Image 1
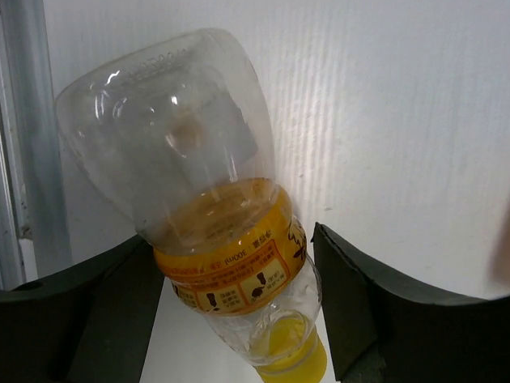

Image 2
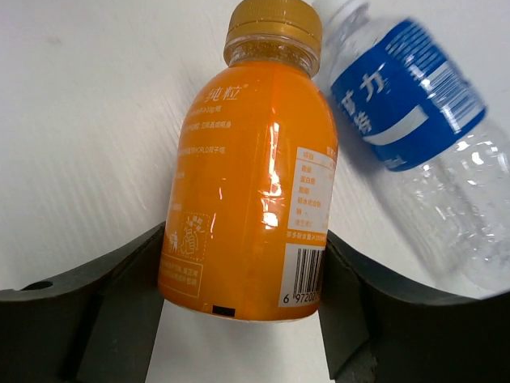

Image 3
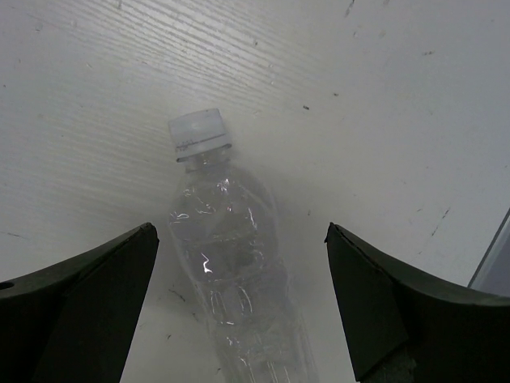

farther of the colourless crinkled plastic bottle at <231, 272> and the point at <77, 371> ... the colourless crinkled plastic bottle at <231, 272>
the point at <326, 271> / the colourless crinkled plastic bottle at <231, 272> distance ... 10.2 centimetres
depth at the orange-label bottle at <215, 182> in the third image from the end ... 12.0 centimetres
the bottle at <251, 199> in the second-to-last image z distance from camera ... 9.7 centimetres
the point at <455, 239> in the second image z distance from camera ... 23.2 centimetres
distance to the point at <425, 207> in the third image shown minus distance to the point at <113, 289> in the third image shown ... 14.3 centimetres
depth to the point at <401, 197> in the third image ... 24.1 centimetres
